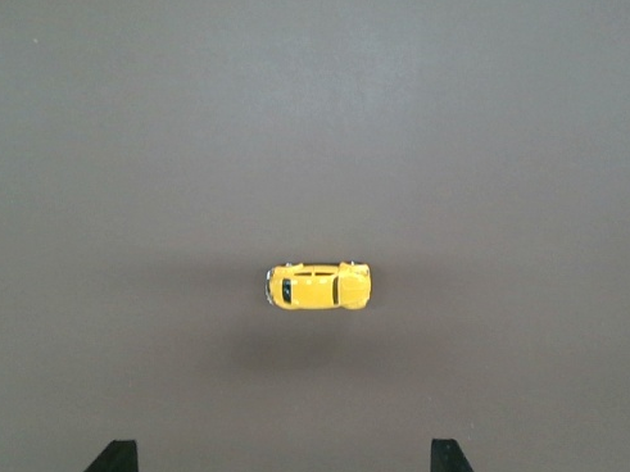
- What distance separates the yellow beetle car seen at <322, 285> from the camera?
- 50.2 cm
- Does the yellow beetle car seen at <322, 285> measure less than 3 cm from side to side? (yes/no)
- No
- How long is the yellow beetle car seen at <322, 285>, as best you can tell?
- 10.8 cm
